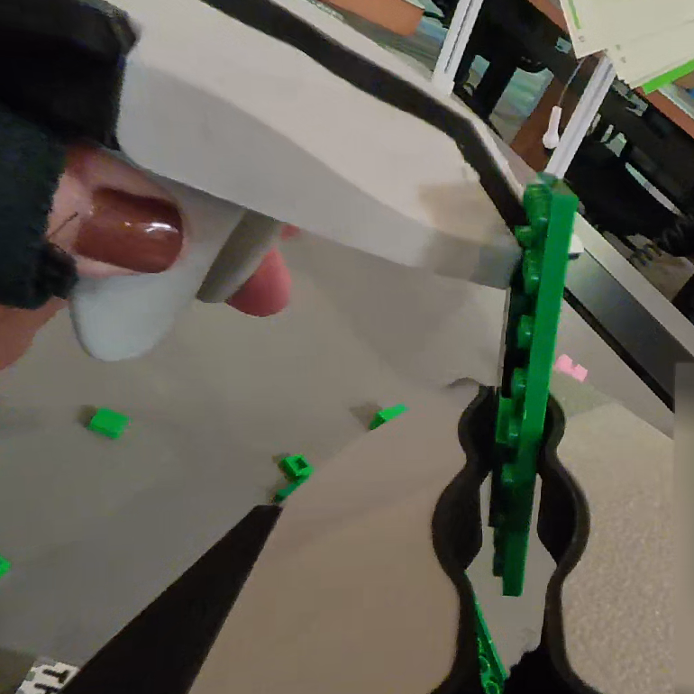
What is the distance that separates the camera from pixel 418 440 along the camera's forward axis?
0.351 ft

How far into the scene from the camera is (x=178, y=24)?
4.03 inches

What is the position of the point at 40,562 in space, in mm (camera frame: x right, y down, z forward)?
(-70, 54, 195)

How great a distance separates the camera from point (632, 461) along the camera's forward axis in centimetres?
9.4

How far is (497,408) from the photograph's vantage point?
0.119m

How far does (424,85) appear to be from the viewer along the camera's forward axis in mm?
132

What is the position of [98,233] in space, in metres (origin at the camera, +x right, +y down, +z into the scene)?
(-0.031, -0.014, 0.114)

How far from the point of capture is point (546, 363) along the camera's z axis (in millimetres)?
104

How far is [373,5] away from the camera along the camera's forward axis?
2.527ft

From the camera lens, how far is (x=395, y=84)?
0.418 ft

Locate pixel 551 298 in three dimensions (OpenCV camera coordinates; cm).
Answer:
(3.0, -0.7, 10.1)

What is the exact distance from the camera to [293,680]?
0.235ft
